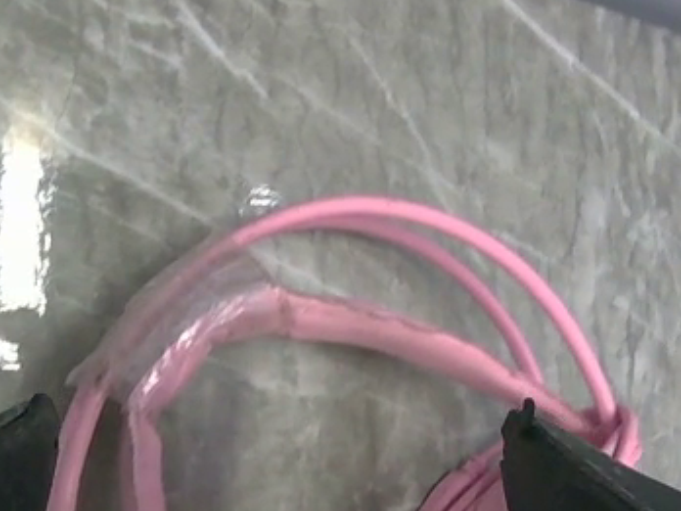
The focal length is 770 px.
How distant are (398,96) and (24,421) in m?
0.173

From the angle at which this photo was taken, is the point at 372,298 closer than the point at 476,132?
Yes

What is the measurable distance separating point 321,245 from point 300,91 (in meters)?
0.048

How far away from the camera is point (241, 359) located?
22.9 centimetres

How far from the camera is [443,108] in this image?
272 millimetres

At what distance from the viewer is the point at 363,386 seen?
9.92 inches

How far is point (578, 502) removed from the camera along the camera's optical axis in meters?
0.108

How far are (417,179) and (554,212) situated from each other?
0.066 m

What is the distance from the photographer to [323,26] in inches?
9.73

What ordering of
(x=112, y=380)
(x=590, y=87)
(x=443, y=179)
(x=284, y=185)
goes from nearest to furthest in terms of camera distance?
(x=112, y=380), (x=284, y=185), (x=443, y=179), (x=590, y=87)

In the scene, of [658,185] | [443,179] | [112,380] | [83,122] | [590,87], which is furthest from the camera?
[658,185]

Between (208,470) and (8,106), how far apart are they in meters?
0.115

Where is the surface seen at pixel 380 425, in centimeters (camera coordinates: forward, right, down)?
(25.5, 1.3, 5.7)

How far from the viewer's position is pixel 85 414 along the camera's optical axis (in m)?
0.190

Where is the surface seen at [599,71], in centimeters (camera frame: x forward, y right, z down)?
(31.5, 10.2, -7.2)

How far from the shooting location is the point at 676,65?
34.1 centimetres

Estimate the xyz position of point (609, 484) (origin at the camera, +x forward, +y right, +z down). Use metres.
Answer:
(0.105, 0.038, 0.032)

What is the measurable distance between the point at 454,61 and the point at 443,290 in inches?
3.13

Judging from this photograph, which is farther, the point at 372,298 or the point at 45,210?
the point at 372,298

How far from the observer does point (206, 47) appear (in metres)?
0.226

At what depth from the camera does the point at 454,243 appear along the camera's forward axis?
274 millimetres

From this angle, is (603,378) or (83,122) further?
(603,378)

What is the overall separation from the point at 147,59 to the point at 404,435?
14.5cm
